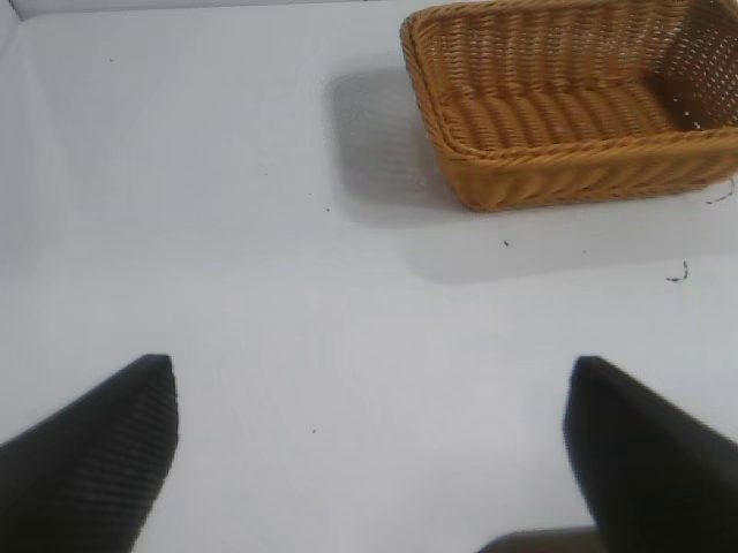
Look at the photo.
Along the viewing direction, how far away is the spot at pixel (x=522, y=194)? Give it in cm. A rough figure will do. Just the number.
41
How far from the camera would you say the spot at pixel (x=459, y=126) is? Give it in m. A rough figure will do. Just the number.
0.48
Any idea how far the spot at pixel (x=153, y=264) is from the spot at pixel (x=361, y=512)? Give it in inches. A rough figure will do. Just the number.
9
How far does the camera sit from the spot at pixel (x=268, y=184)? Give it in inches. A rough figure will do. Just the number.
18
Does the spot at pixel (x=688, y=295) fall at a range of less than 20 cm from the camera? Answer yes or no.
No
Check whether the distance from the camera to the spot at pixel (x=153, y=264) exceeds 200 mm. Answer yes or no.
Yes
